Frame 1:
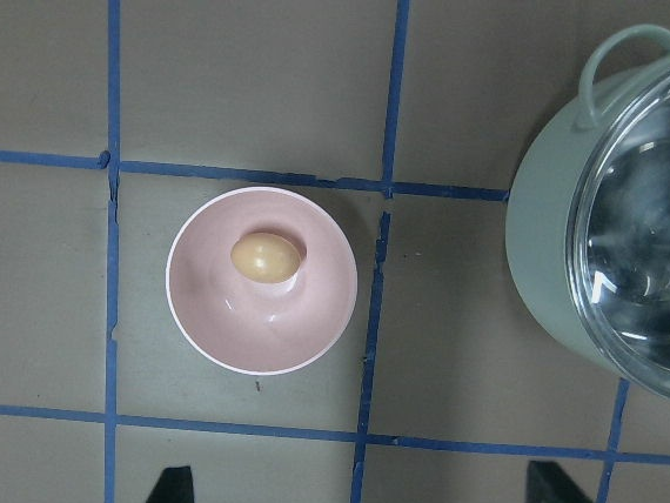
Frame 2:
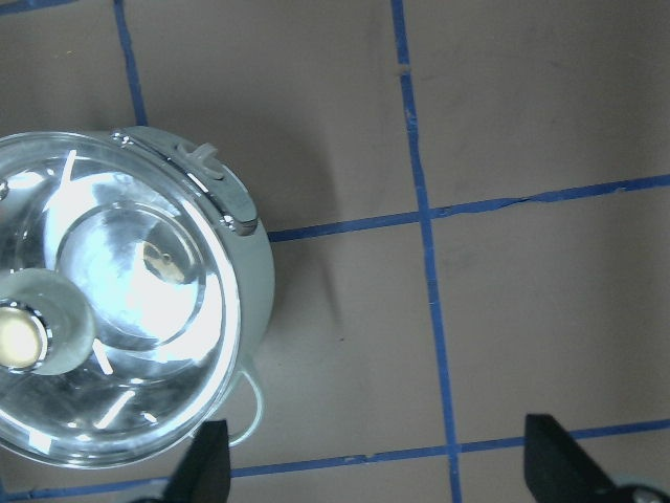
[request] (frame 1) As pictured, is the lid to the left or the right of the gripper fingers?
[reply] Right.
